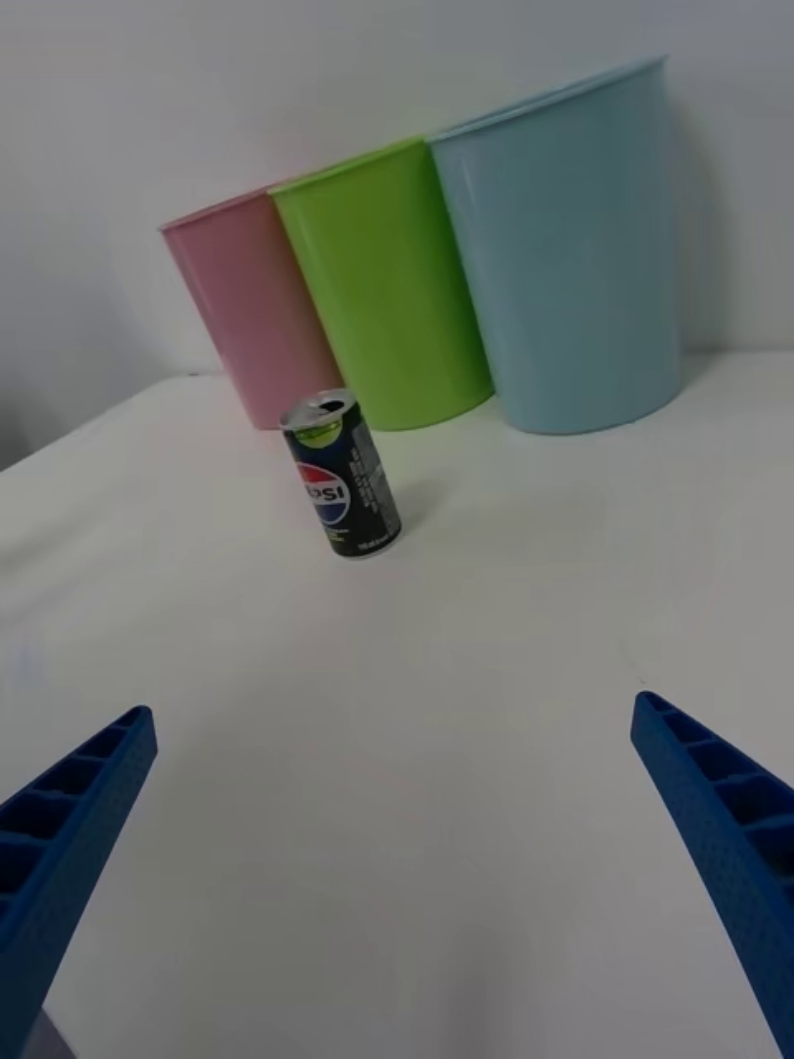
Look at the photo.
Which has more distance from the camera: the light blue bin at pixel (569, 245) or the pink bin at pixel (252, 306)? Use a full sentence.

As for the pink bin at pixel (252, 306) and the light blue bin at pixel (569, 245), the farther away is the pink bin.

How distant is the light blue bin at pixel (569, 245) from the small dark aluminum can at pixel (341, 474)? Give it in m. Use a full sentence.

The distance of the small dark aluminum can from the light blue bin at pixel (569, 245) is about 0.212 metres.

From where this photo was taken, how far away is the lime green bin at pixel (379, 282)? Give it in m. Use a full sentence.

The lime green bin at pixel (379, 282) lies at roughly 0.526 metres from the camera.

Would the small dark aluminum can make it through a 0.03 metres-wide passage?

no

Whats the length of the small dark aluminum can
Give it in m. Use a full sentence.

The estimated length of the small dark aluminum can is 0.111 metres.

